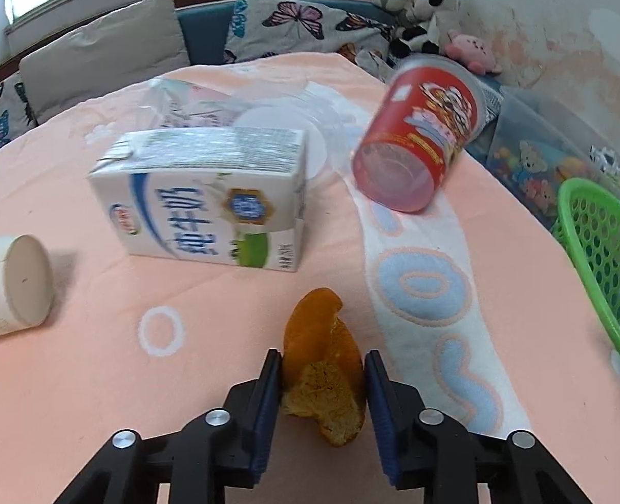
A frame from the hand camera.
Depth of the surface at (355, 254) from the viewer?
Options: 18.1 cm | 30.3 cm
18.1 cm
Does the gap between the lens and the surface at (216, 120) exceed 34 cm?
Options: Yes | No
No
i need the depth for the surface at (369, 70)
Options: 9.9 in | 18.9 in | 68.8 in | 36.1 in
36.1 in
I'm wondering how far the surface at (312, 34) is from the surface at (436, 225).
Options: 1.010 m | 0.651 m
1.010 m
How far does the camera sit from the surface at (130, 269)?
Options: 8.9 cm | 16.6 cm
16.6 cm
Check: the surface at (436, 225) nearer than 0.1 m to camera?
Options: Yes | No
No
